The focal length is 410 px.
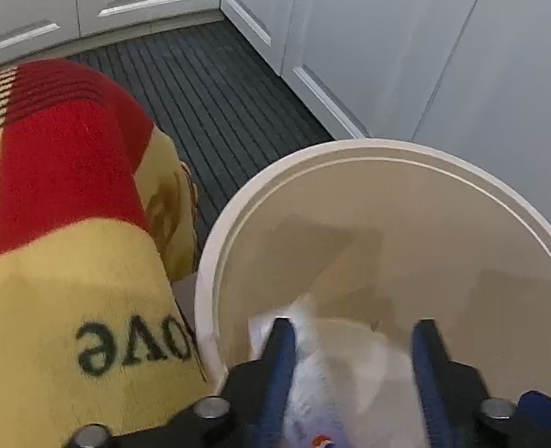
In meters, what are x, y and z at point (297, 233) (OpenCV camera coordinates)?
(0.017, 0.007, 0.310)

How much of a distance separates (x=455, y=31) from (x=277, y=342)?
0.562 m

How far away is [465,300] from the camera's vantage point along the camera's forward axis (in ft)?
1.143

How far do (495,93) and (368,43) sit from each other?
286 millimetres

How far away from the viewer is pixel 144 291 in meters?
0.137

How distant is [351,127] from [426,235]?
51.4cm

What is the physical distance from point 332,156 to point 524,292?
0.623ft

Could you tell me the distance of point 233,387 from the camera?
0.090 meters

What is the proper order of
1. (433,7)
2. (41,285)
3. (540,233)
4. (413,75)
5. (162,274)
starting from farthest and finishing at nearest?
1. (413,75)
2. (433,7)
3. (540,233)
4. (162,274)
5. (41,285)

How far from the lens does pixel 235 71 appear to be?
1099mm

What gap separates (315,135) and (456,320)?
0.661 m

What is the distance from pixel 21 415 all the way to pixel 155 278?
0.232 ft

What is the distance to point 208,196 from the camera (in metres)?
0.831

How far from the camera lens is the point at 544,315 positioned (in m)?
0.262

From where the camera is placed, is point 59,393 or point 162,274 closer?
point 59,393

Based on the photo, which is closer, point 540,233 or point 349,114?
point 540,233

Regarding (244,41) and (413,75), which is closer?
(413,75)

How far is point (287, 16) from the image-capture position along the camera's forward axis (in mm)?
895

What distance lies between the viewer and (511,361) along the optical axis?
294 millimetres

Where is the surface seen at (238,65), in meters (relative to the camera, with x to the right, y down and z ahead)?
(-0.120, -0.453, 1.118)

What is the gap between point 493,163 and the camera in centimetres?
52.5

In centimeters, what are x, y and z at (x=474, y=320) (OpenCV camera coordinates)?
(18.4, 9.2, 34.6)

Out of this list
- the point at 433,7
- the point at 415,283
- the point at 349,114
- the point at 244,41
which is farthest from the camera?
the point at 244,41
